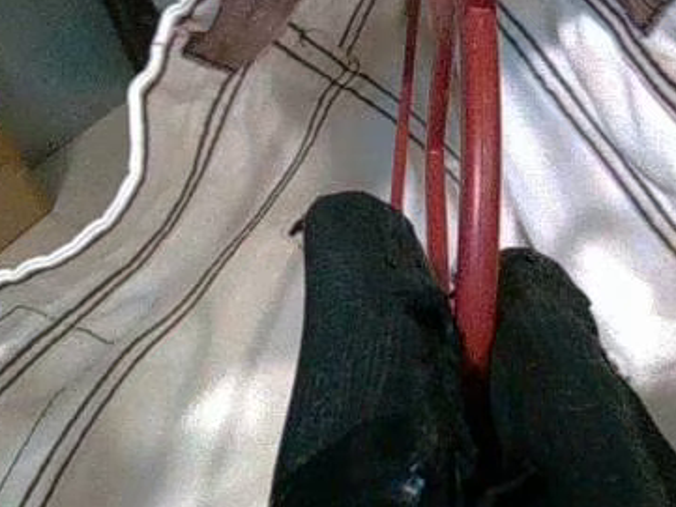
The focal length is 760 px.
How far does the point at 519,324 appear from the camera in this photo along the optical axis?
0.231 ft

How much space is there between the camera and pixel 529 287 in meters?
0.075

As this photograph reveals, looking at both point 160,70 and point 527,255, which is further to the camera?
point 160,70

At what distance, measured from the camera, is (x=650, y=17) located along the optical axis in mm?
131

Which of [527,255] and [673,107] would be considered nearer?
[527,255]

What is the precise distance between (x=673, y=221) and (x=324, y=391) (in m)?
0.112

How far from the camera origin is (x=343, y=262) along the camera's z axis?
3.03 inches

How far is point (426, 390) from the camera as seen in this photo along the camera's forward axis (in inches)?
2.50

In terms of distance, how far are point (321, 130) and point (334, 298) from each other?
99 millimetres

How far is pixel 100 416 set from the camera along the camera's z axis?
0.172 m

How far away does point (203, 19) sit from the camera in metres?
0.140

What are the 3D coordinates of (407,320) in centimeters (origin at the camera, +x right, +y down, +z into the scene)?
(0.6, 0.6, 6.8)

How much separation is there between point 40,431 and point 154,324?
0.103 feet

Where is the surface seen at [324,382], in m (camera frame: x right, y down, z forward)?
(-0.001, 0.011, 0.069)

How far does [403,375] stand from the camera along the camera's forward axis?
64mm

